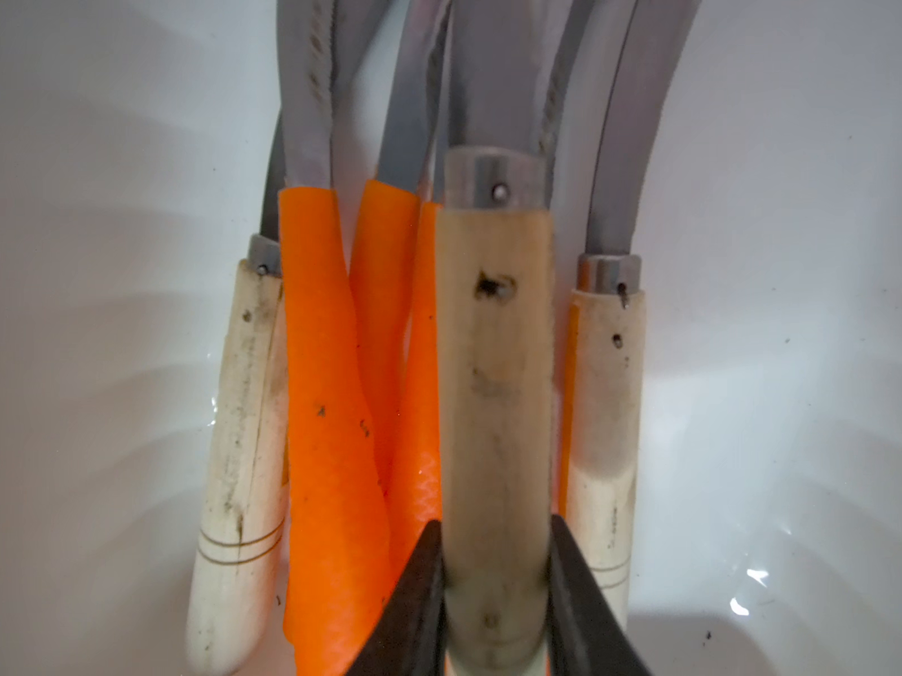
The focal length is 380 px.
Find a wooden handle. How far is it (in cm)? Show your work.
Location: (606, 341)
Edge pixels: (563, 454), (637, 459)
Size in pixels = sqrt((637 - 563)^2 + (459 - 454)^2) = 74 px
True size ≈ 2.1 cm
Distance = focal length * true size / size in pixels = 380 * 2.1 / 74 = 10.8 cm
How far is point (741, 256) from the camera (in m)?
0.116
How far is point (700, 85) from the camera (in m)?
0.106
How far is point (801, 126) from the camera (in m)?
0.108
